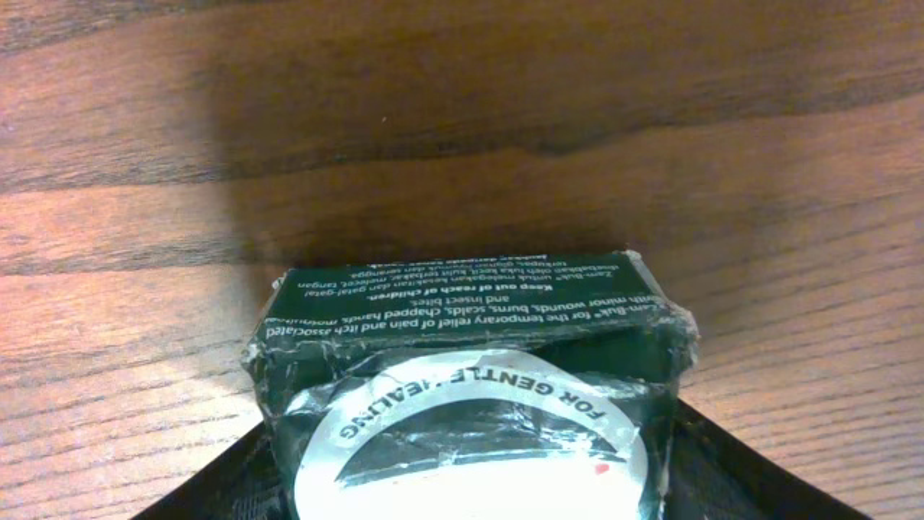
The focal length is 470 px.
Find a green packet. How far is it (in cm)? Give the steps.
Pixel: (467, 377)
Edges: (254, 385), (677, 385)
Size in pixels = 677 - 254 = 423 px
Physical size ≈ 6.0 cm
Distance = focal length · physical size / size in pixels = 470 · 6.0 / 423 = 6.7 cm
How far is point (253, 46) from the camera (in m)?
0.070
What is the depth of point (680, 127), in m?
0.078
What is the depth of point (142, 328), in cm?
8.7
